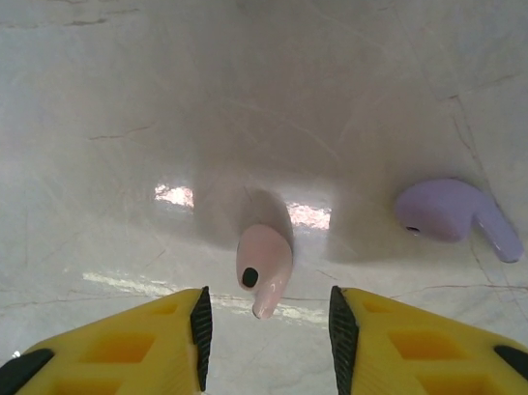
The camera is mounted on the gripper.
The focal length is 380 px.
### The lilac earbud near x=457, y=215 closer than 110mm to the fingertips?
Yes

